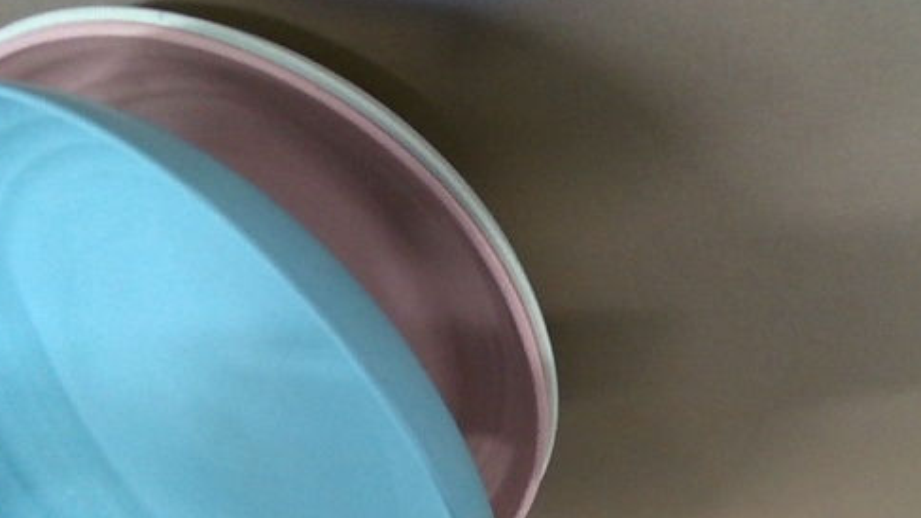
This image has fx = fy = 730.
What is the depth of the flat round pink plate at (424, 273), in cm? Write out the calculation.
Physical size ≈ 14.6 cm
Opposite edges: (71, 10), (556, 420)
Size in the image = √((556 - 71)² + (420 - 10)²) = 635 px
Depth = focal length × physical size / size in the image = 730 × 14.6 / 635 = 16.8 cm
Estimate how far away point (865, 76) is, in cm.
16.4
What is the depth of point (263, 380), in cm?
16.0
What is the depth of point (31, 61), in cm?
16.7
